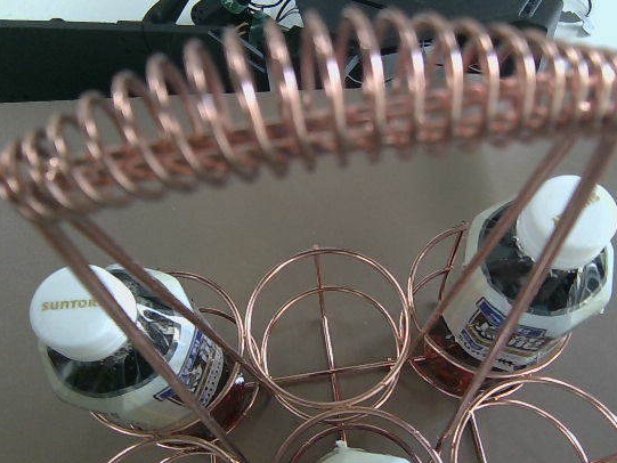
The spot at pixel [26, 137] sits 7.3 centimeters from the camera.
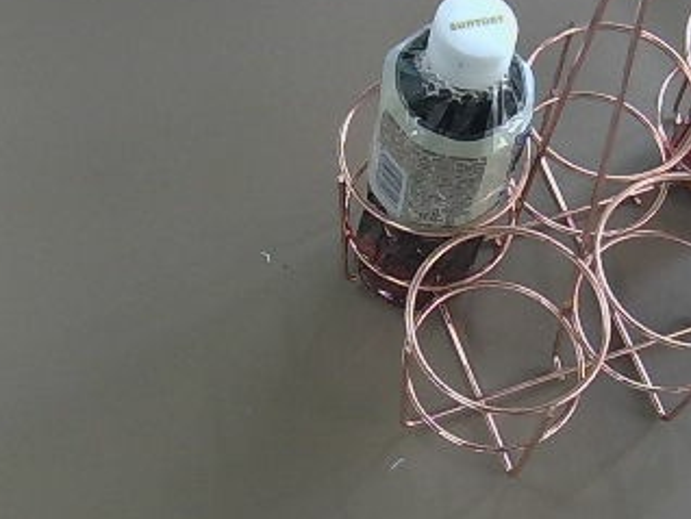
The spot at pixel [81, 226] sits 57.4 centimeters from the camera.
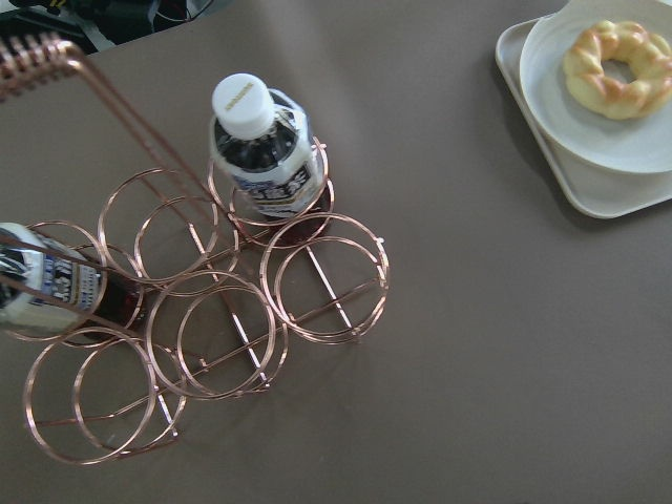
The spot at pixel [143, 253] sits 46.1 centimeters from the camera.
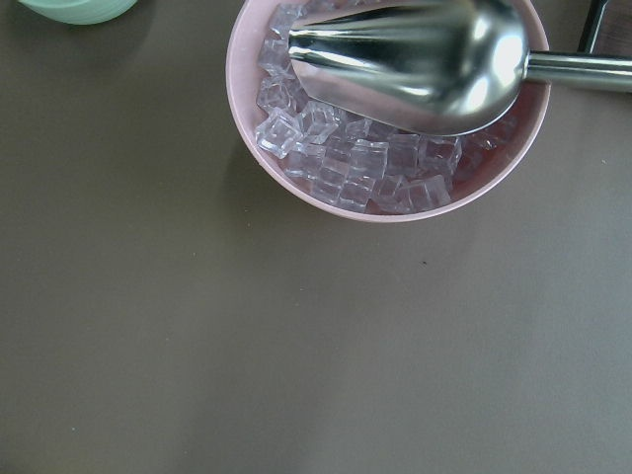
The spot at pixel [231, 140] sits 37.8 centimeters from the camera.
